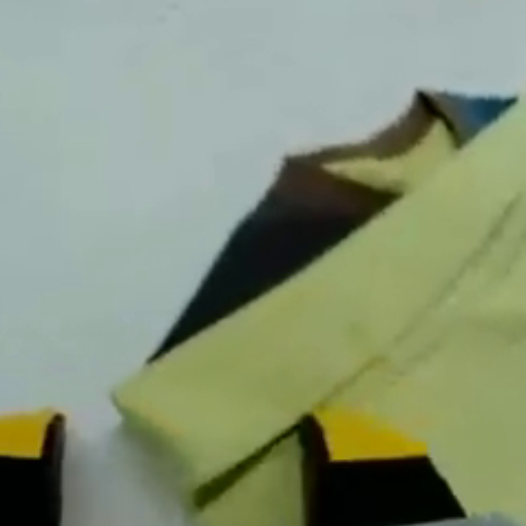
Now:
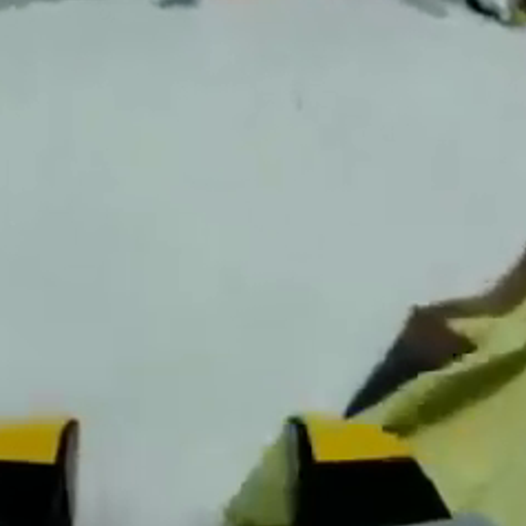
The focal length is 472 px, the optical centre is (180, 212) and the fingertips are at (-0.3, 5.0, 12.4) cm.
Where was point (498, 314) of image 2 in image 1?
[384, 157]
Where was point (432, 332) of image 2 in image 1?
[307, 180]
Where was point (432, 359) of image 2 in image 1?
[313, 209]
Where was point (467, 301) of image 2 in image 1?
[347, 147]
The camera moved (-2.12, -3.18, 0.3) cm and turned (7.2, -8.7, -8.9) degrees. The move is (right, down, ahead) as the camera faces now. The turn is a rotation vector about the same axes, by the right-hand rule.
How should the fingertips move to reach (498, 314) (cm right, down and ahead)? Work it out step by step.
In image 1: (384, 157)
Lens distortion: too large to triangulate
Estimated depth ≈ 19.7 cm
Right of the camera ≈ 16.3 cm
Down from the camera ≈ 5.2 cm
Offset = (right, down, depth) − fingertips = (16.3, 5.2, 19.7) − (-0.3, 5.0, 12.4) = (16.6, 0.2, 7.3) cm
If I closed now, would that point be between the fingertips? no
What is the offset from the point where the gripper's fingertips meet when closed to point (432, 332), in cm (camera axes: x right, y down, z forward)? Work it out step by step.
In image 1: (307, 180)
Lens distortion: too large to triangulate
Estimated depth ≈ 18.9 cm
Right of the camera ≈ 11.5 cm
Down from the camera ≈ 5.5 cm
Offset = (right, down, depth) − fingertips = (11.5, 5.5, 18.9) − (-0.3, 5.0, 12.4) = (11.8, 0.5, 6.5) cm
If I closed now, would that point be between the fingertips? no
